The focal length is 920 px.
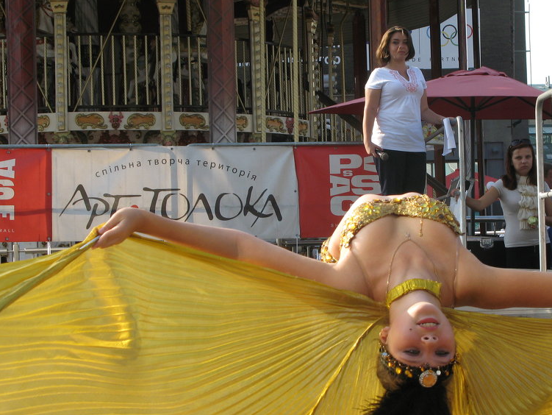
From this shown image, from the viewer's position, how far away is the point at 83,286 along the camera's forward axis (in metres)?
3.89

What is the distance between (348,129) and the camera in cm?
1826

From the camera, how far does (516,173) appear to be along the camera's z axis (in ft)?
26.1

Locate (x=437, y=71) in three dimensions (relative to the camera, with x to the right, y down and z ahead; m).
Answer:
(3.05, -2.57, 17.31)

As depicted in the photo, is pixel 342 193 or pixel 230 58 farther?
pixel 230 58

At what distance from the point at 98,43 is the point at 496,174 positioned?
26509 millimetres

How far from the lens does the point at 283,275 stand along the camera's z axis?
391cm

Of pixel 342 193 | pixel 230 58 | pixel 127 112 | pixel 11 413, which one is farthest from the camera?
pixel 127 112

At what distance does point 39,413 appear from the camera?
11.4ft

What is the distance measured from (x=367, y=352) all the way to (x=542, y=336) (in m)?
0.85

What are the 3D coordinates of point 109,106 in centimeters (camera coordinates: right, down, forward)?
(-247, -150, 1390)

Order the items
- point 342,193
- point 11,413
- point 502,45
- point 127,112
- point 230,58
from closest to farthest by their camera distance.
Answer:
point 11,413
point 342,193
point 230,58
point 127,112
point 502,45

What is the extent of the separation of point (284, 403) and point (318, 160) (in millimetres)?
5129

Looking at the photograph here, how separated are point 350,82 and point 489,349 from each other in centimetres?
2493

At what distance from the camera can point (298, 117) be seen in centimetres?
1491

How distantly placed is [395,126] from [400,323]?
414 cm

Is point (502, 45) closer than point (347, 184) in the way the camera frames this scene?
No

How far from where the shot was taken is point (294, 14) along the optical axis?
14.4m

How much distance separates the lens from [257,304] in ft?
13.0

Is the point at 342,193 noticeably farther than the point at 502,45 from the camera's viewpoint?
No

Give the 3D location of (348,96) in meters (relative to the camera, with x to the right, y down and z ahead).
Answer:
(2.16, -3.33, 27.56)

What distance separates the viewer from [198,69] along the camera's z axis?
14439 millimetres

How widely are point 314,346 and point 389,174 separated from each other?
12.6 feet
